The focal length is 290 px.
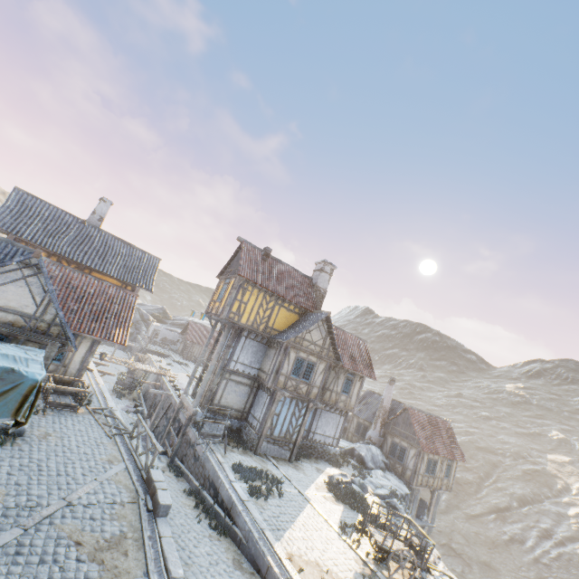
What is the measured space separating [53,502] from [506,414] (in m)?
94.8

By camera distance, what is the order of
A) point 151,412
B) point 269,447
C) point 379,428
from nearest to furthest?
point 269,447 → point 151,412 → point 379,428

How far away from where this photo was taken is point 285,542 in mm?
10500

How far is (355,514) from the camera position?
49.1 feet

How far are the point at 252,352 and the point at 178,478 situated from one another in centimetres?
826

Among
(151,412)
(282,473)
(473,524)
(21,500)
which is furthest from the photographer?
(473,524)

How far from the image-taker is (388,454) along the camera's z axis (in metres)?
27.3

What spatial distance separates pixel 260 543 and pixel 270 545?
0.39m

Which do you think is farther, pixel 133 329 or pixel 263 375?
pixel 133 329

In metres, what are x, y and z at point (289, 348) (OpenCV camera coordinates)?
(0.03, 3.95, 19.30)

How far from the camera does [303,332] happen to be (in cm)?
1983

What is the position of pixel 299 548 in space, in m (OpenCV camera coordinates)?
(0.38, 9.37, 10.46)

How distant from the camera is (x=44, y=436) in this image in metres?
11.2

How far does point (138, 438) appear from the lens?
12.7 meters

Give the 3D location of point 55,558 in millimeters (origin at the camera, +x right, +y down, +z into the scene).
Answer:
(-5409, 6225, 6695)

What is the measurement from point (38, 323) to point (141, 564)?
8.96m

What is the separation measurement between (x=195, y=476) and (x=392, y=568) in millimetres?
9986

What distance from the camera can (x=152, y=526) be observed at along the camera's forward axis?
873 centimetres

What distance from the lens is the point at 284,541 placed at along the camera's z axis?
34.6 feet

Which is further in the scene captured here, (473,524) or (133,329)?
(133,329)

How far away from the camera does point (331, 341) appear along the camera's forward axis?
20.7 metres

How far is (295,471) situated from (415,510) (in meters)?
15.2

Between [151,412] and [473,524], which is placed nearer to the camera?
[151,412]
